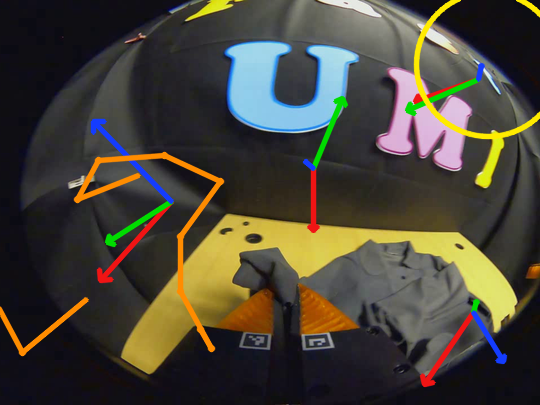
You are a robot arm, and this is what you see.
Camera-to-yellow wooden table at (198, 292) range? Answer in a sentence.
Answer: The camera is 31.4 cm from the yellow wooden table at (198, 292).
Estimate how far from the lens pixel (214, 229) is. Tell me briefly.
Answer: Approximately 54.3 cm.
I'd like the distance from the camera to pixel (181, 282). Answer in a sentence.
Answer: It's 33.4 cm away.
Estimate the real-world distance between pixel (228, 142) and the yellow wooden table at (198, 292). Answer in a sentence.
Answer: They're about 41.2 cm apart.
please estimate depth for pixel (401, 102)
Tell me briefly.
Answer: 30.5 cm or so.
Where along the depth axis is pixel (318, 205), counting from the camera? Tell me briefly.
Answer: 54.9 cm, roughly.
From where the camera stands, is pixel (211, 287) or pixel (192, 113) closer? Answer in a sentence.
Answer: The closer one is pixel (211, 287).
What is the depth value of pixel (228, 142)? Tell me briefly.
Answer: Depth: 44.0 cm.
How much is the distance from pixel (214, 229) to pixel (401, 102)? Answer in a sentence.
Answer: They're about 68.8 cm apart.
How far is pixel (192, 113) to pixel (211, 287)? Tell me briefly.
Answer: 47.8 cm or so.
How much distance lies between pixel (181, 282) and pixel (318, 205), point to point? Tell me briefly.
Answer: Approximately 45.5 cm.
